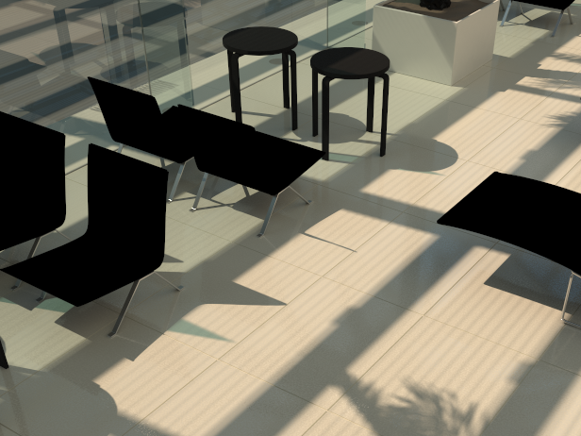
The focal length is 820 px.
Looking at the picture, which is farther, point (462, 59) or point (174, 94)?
point (462, 59)

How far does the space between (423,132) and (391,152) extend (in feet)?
1.80

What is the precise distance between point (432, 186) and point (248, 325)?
2.41 m

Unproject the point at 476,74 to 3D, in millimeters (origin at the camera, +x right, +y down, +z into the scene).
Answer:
(2038, -1543, 9271)

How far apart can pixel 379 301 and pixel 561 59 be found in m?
5.31

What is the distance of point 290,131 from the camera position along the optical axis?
8000 millimetres

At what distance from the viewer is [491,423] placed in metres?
4.49

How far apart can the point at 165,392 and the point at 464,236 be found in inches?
106

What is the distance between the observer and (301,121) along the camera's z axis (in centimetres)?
821

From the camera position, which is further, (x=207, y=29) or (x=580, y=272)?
(x=207, y=29)

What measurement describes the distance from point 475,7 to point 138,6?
12.2 ft

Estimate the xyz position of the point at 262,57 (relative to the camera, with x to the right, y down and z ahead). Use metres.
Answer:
(-0.28, -1.64, 9.07)

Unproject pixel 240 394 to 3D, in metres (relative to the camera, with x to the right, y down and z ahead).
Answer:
(-0.30, 1.03, 4.76)

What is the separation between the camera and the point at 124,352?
5.13m

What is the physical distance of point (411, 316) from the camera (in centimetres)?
540

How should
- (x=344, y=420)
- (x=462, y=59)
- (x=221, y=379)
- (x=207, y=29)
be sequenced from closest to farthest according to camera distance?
1. (x=344, y=420)
2. (x=221, y=379)
3. (x=207, y=29)
4. (x=462, y=59)

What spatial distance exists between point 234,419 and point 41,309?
1.74m

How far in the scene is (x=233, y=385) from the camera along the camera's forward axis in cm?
483

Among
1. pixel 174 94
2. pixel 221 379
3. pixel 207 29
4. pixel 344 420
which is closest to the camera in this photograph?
pixel 344 420

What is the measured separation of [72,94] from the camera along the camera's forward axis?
7.13m

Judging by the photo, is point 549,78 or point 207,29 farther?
point 549,78

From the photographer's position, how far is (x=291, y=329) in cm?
530

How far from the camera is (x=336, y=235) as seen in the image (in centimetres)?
633
